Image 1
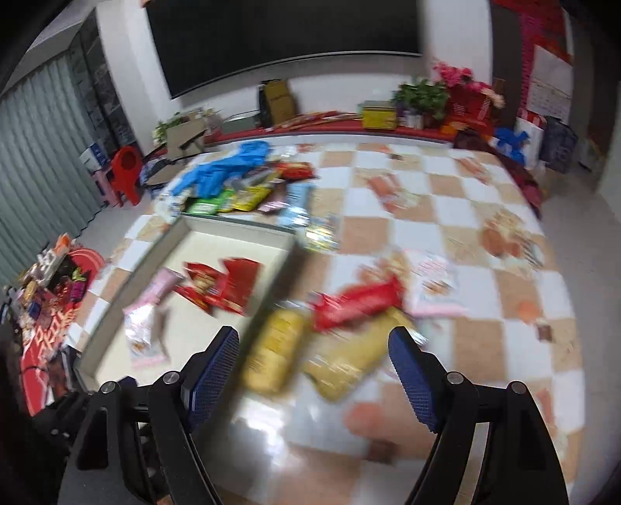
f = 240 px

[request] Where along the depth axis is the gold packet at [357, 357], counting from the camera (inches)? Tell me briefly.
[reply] Depth: 6.9 in.
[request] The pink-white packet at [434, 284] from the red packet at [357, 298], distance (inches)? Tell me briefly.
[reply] ~3.0 in
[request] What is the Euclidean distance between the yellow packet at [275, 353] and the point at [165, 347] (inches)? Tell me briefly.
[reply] Looks like 5.3 in.
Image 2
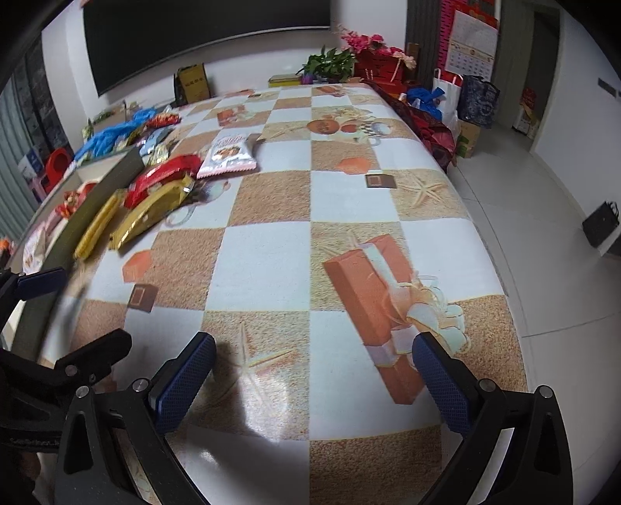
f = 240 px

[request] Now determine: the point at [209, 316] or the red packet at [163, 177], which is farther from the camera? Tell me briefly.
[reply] The red packet at [163, 177], I'd say.
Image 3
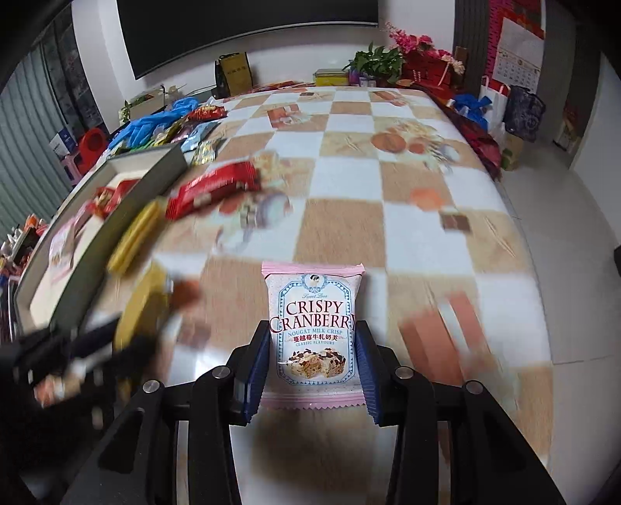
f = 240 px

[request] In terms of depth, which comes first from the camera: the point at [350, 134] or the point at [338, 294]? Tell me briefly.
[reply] Going with the point at [338, 294].
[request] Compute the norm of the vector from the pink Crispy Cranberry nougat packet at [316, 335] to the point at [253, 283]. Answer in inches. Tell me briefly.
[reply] approx 2.3 in
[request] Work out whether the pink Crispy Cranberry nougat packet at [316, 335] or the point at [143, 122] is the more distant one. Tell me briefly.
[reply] Looks like the point at [143, 122].
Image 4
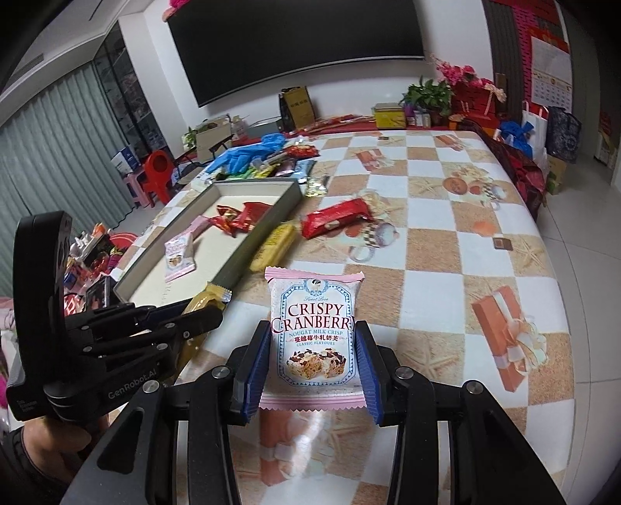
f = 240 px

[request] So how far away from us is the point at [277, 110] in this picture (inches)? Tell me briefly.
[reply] About 62.1 in from the camera.
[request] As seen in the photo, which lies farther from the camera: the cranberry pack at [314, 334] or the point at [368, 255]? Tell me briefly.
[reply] The point at [368, 255].
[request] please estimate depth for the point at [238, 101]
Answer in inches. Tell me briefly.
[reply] Somewhere near 62.9 in.
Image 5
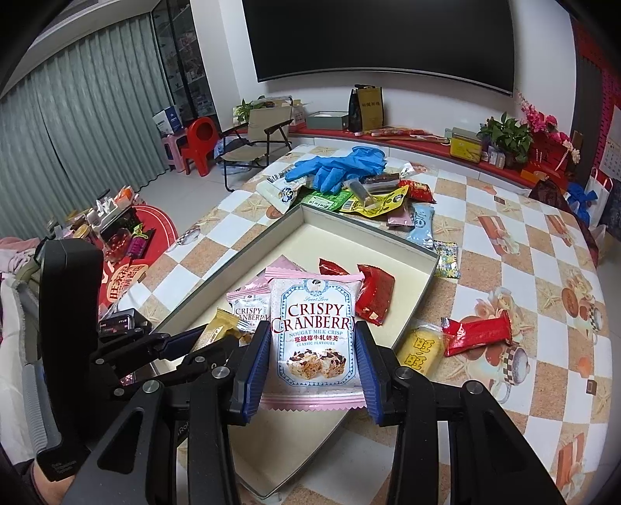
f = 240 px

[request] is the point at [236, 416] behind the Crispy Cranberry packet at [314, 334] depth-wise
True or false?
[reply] False
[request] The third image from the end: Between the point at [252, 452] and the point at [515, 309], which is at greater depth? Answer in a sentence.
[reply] The point at [515, 309] is further.
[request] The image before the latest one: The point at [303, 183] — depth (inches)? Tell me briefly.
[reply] Depth: 15.4 in.
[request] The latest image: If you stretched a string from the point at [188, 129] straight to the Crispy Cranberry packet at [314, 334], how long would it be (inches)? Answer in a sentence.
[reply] I'd say 89.8 in.
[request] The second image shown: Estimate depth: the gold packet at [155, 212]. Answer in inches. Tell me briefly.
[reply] Somewhere near 6.5 in.
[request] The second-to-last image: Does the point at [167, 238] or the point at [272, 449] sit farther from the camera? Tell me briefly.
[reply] the point at [167, 238]
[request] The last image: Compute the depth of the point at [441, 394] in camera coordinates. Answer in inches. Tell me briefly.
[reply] About 2.6 in from the camera.
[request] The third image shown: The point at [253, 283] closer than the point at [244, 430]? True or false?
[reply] False
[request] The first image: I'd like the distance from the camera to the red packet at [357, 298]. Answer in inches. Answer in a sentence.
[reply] I'd say 8.1 in.
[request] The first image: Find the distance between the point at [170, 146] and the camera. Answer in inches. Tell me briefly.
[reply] Roughly 53.4 in from the viewpoint.
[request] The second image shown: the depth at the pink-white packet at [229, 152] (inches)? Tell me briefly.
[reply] About 7.9 in.
